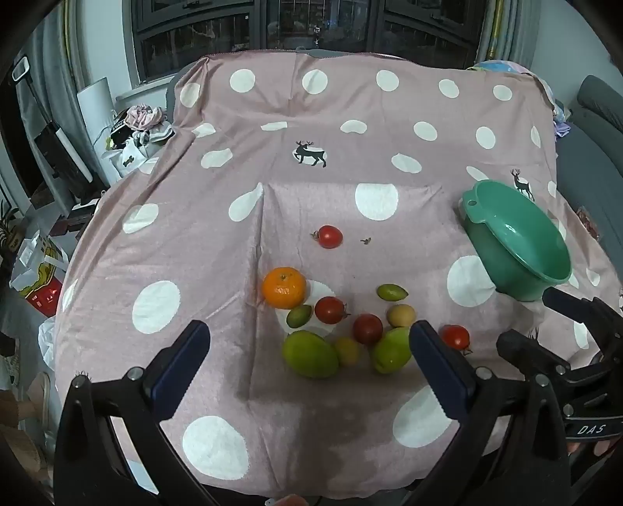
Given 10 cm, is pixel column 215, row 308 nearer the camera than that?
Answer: Nope
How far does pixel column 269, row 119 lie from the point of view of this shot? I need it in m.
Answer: Approximately 0.539 m
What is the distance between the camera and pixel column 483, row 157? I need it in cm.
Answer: Approximately 50.1 cm
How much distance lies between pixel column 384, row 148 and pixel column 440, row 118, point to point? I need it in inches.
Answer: Approximately 10.0 in
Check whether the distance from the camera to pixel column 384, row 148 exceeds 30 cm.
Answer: Yep
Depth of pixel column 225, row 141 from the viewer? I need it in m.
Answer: Approximately 0.455 m
